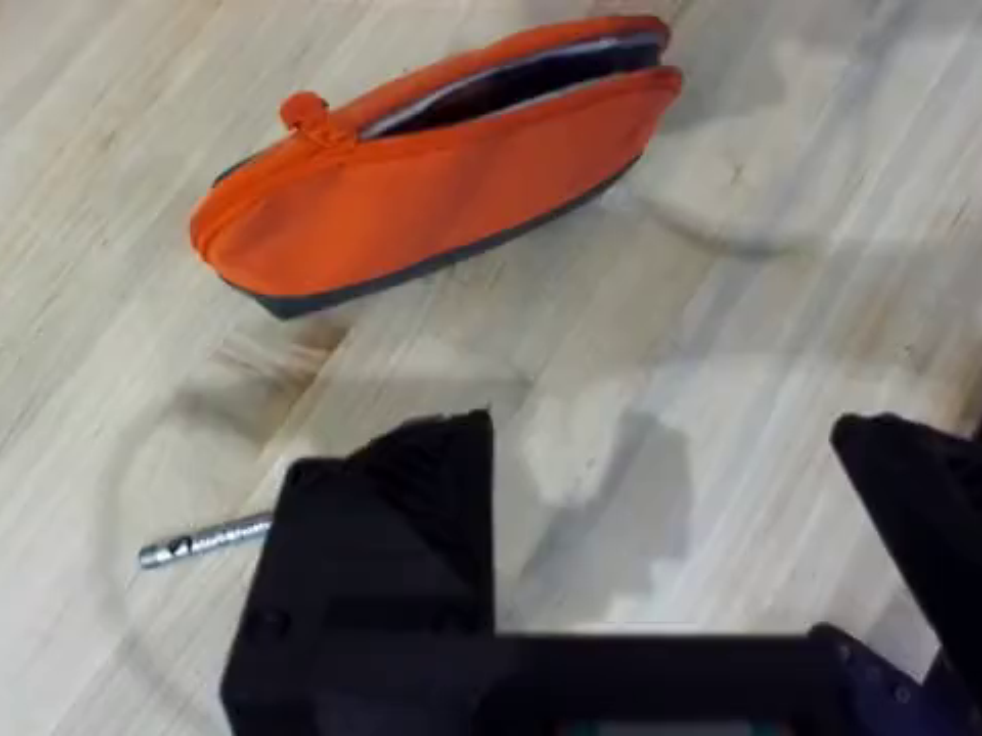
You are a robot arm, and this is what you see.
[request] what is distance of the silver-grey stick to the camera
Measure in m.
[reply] ~0.349 metres
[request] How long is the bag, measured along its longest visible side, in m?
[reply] ~0.218 metres
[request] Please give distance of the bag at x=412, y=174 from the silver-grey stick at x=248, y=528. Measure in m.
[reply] ~0.181 metres
